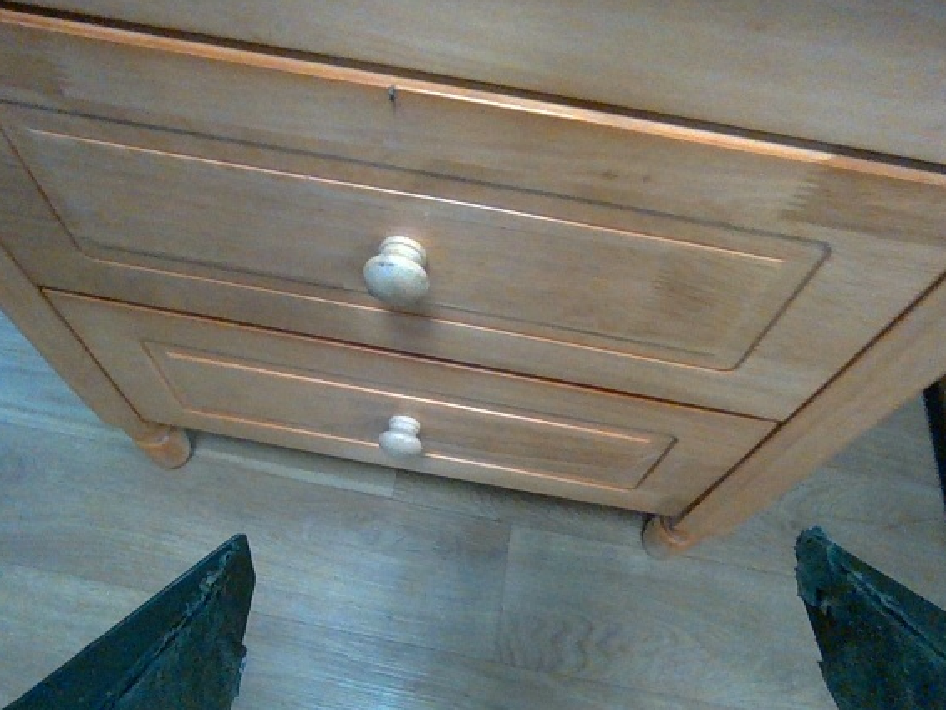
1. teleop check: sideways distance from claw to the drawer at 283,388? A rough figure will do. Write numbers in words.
left by eleven centimetres
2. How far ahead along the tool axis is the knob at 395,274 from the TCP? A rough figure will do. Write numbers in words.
sixteen centimetres
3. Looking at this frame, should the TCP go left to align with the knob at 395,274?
yep
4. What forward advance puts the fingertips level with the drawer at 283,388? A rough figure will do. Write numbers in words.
twenty-six centimetres
